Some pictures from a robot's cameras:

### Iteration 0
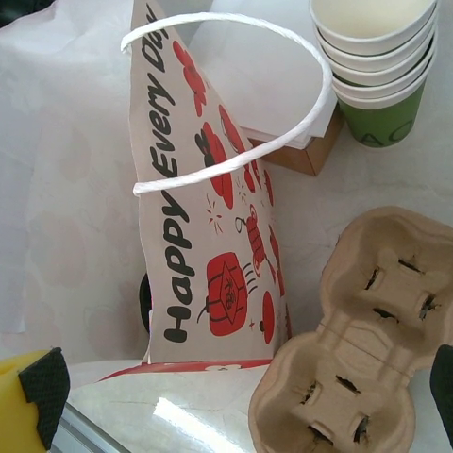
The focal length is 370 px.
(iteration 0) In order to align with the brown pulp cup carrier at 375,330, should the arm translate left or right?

Right.


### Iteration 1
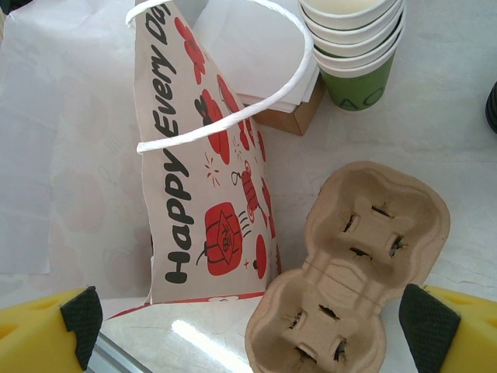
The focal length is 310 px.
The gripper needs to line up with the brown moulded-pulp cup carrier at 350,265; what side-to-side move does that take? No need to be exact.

Right 9 cm.

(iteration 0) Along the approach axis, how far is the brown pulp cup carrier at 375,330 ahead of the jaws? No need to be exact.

14 cm.

